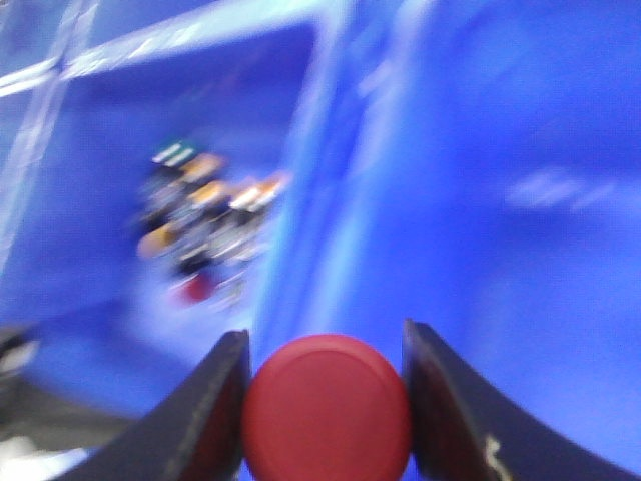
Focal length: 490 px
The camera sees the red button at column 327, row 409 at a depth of 0.097 meters.
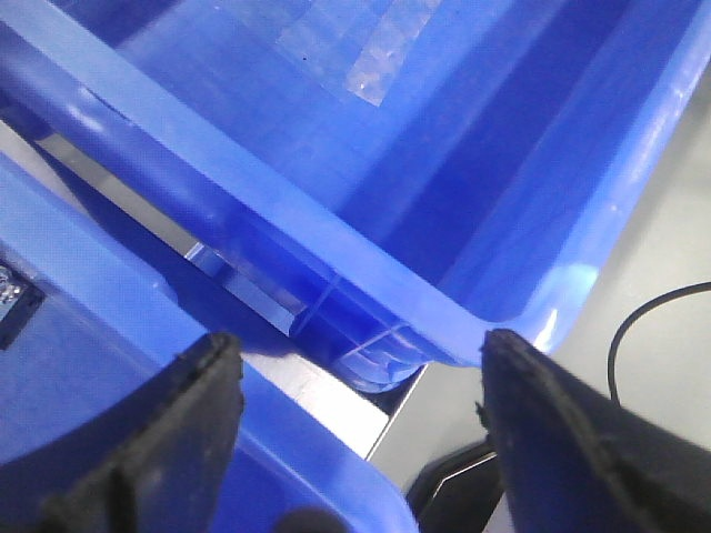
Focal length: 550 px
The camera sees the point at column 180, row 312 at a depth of 0.160 meters.
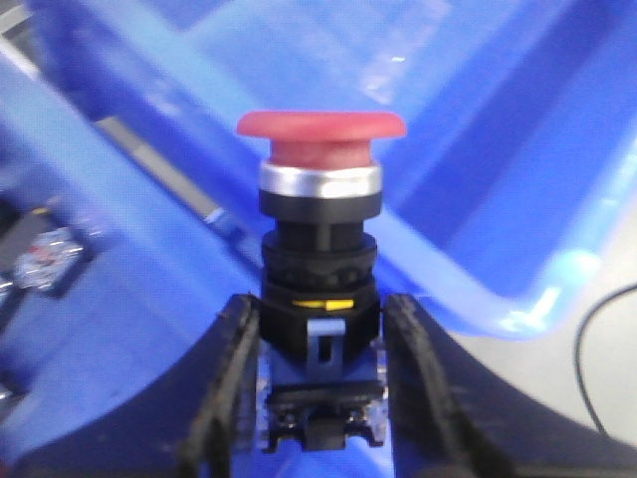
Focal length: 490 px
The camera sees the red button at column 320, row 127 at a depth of 0.100 meters.
